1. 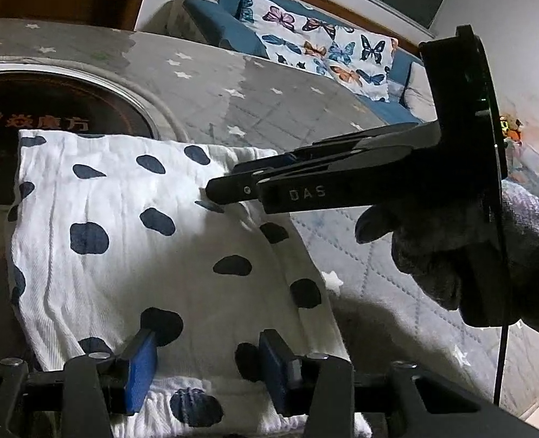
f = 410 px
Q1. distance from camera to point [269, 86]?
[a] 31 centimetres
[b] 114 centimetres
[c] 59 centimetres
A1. c

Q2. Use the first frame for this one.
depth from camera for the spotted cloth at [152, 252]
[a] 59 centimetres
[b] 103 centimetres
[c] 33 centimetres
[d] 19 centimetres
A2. d

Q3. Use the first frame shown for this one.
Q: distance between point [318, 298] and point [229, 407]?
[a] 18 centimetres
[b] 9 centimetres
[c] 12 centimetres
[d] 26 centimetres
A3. b

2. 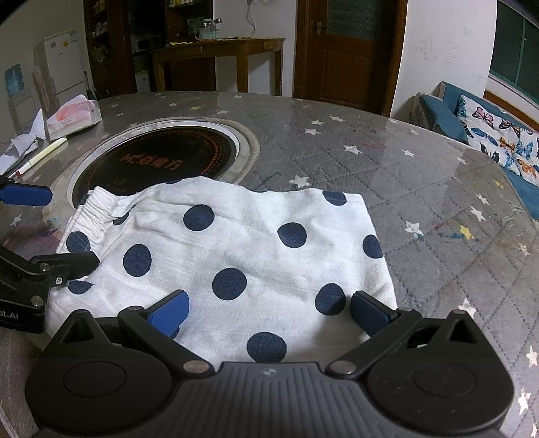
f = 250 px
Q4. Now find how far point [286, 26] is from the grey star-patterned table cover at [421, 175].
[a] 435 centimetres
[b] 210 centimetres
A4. b

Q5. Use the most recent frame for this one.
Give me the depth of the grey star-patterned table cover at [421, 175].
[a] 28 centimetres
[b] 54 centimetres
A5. a

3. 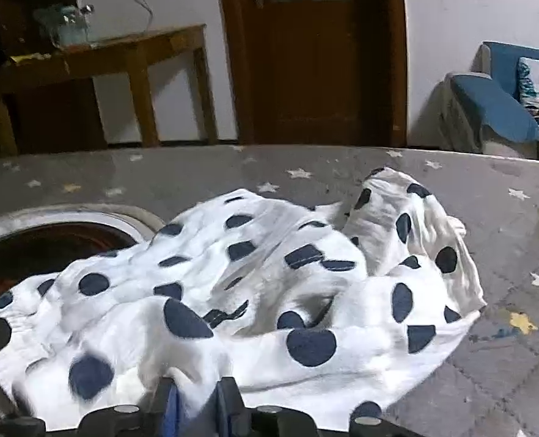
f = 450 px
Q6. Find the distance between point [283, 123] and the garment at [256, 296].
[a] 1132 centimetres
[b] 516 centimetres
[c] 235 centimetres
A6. c

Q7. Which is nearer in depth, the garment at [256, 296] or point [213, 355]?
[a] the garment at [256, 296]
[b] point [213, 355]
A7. b

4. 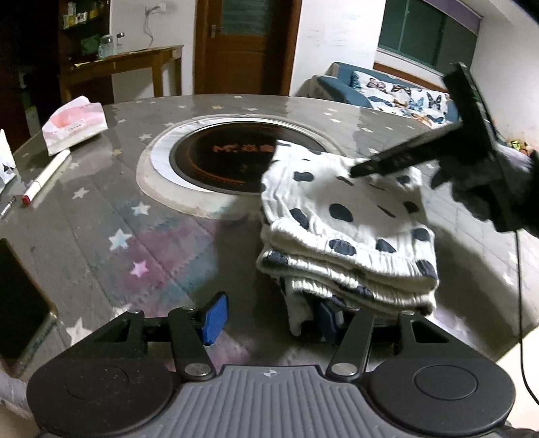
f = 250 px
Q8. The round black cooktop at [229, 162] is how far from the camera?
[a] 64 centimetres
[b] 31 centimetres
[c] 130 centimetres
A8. b

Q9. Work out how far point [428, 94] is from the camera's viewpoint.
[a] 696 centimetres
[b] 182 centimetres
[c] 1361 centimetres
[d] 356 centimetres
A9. b

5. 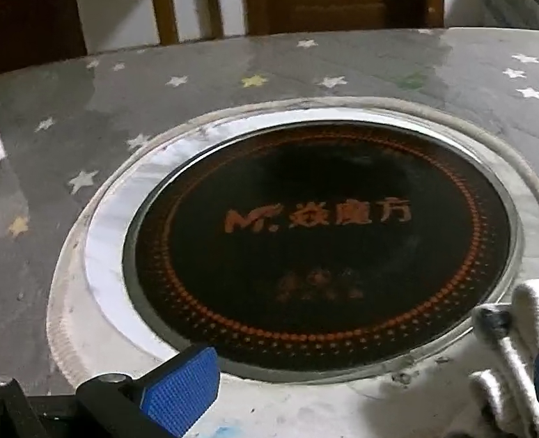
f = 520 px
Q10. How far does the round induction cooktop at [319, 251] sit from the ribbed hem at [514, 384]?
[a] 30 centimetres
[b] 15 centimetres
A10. b

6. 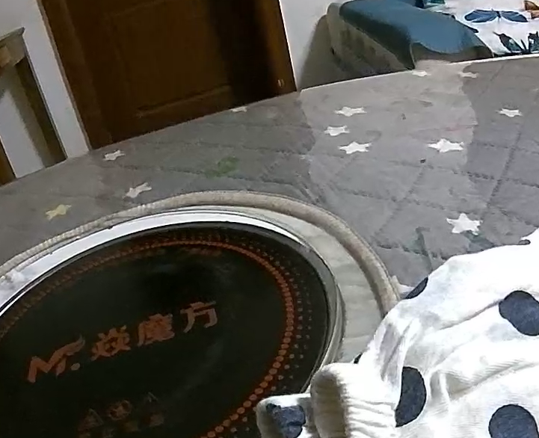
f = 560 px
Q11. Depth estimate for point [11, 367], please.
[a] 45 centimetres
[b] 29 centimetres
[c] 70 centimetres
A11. b

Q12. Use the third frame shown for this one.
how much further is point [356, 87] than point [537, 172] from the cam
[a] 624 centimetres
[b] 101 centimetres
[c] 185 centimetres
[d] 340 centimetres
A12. c

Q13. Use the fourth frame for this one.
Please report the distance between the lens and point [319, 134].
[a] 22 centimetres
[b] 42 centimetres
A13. b

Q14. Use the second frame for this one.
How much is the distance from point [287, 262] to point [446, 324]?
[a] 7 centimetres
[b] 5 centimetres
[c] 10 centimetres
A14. c

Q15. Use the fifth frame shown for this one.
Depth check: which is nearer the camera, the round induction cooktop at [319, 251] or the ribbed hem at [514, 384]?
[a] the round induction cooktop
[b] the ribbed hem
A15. b

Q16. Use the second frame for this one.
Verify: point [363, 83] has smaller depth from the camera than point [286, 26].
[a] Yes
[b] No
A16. b

